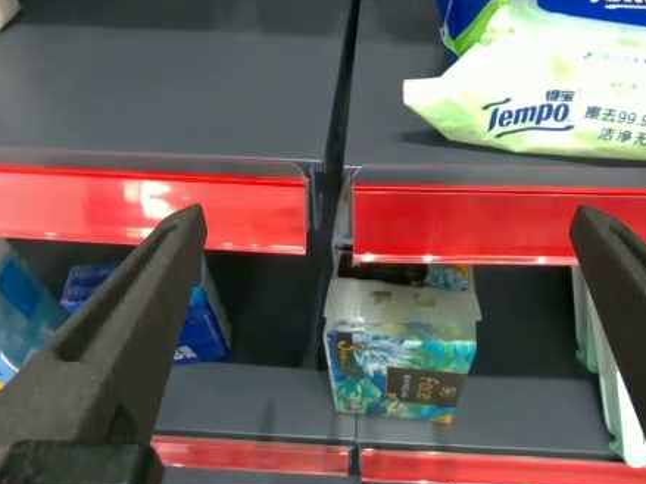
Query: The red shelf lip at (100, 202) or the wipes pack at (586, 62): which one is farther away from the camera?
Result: The red shelf lip
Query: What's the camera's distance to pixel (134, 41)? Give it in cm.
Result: 32.4 cm
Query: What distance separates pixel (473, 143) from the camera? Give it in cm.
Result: 23.7 cm
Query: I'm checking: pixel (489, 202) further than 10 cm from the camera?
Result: Yes
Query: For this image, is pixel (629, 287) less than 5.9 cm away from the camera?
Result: No
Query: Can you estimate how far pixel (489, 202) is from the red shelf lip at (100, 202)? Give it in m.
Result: 0.194 m
